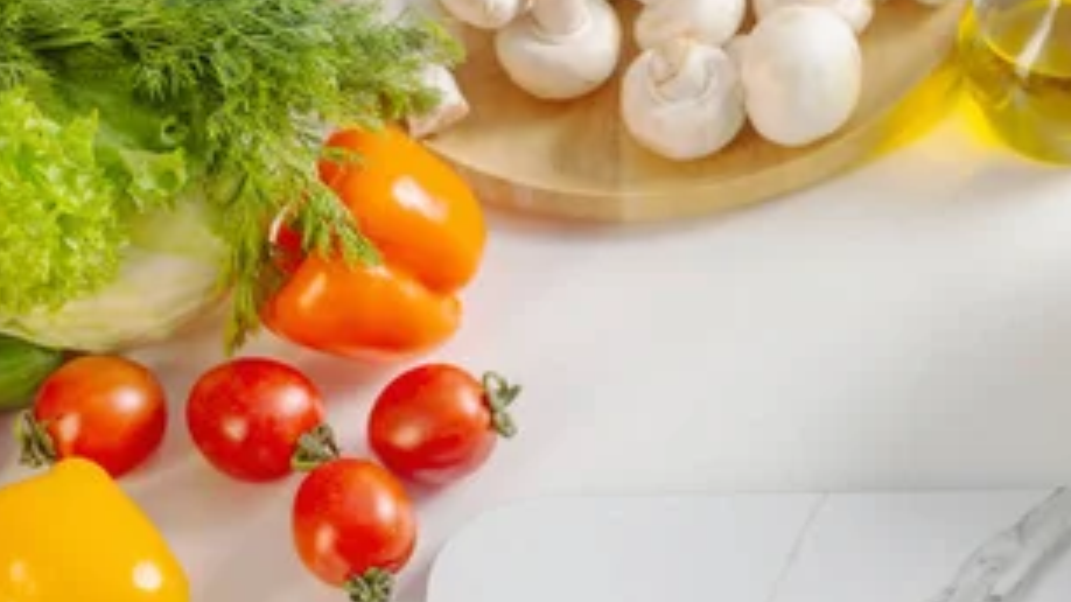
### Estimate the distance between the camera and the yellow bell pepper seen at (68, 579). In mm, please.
1049

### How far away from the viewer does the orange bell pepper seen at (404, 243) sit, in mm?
1098

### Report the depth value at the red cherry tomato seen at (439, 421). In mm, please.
1088

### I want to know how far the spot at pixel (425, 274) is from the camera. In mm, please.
1108

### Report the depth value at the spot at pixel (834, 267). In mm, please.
1139

